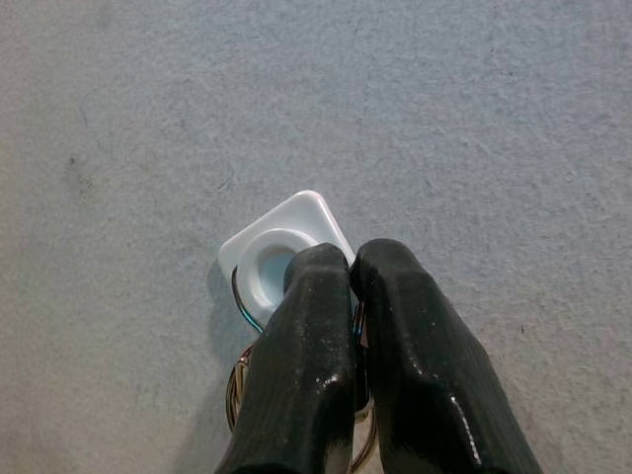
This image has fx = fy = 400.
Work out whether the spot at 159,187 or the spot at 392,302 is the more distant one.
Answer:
Farther: the spot at 159,187
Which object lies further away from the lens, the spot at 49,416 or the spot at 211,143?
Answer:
It's the spot at 49,416.
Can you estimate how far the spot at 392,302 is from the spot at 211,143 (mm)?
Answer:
It's about 90 mm.
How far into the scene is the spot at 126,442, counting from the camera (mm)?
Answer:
Roughly 152 mm.
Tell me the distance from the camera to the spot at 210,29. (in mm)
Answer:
139 mm or so.
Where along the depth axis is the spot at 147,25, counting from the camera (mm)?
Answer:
I'd estimate 153 mm.
